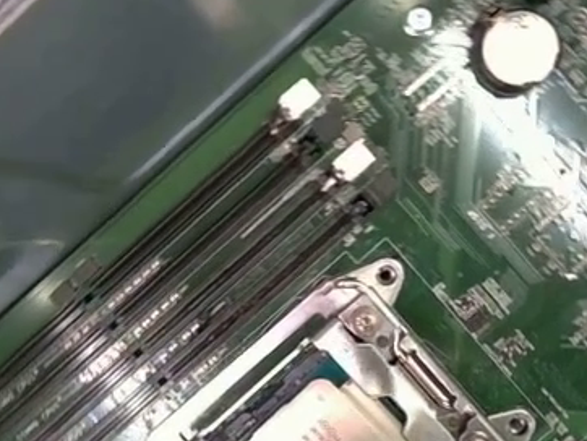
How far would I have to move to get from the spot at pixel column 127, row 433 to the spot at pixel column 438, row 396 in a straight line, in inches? about 3.4 in
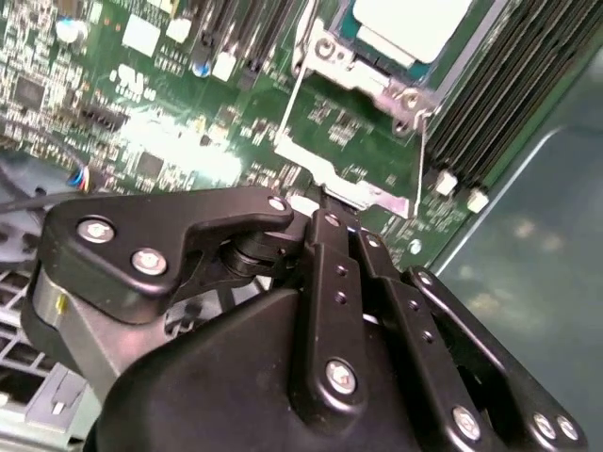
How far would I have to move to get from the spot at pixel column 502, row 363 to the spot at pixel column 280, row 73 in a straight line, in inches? about 5.6 in
